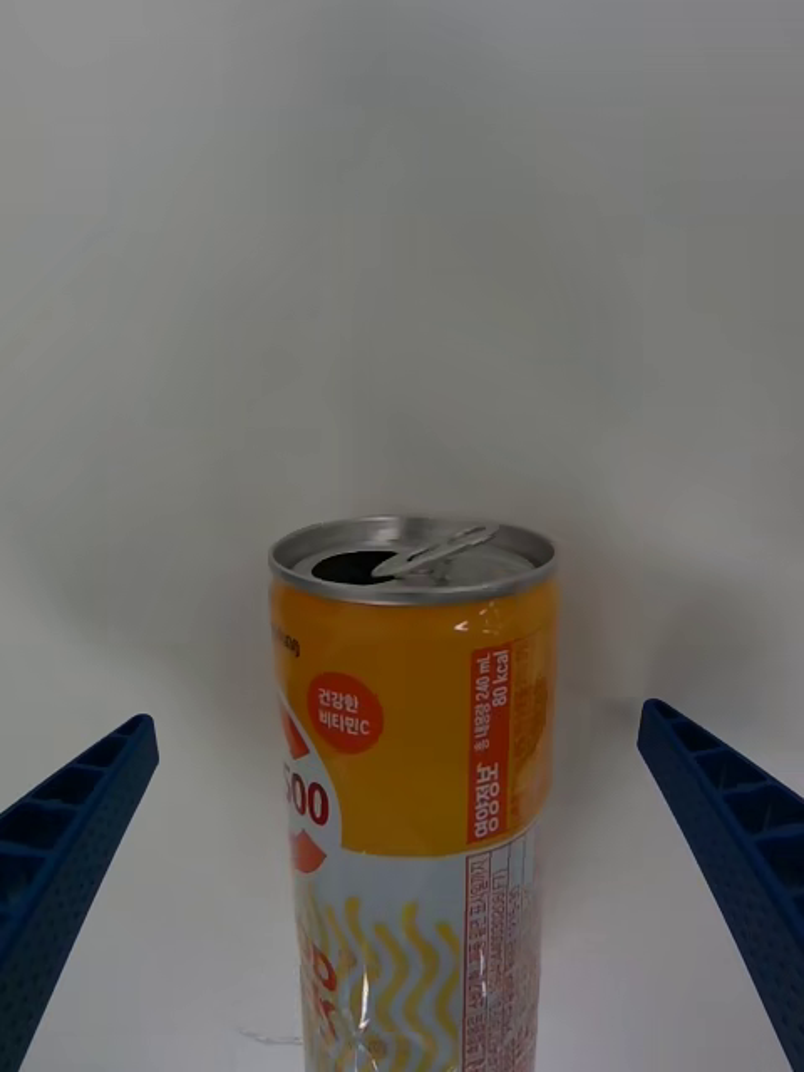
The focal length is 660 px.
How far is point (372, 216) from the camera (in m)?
0.134
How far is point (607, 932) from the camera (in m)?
0.159
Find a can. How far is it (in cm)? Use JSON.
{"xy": [412, 788], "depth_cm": 10.2}
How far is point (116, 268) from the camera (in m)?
0.151
